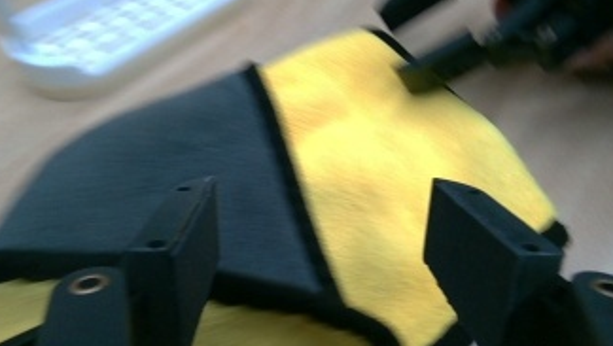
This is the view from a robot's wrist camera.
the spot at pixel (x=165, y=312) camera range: 69 mm
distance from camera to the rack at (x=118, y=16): 261 mm
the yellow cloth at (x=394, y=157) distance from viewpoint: 196 mm
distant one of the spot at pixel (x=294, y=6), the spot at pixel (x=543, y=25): the spot at pixel (x=294, y=6)
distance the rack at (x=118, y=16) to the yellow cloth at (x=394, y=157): 200 mm
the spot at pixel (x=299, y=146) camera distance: 196 mm
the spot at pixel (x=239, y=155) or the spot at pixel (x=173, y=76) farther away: the spot at pixel (x=173, y=76)
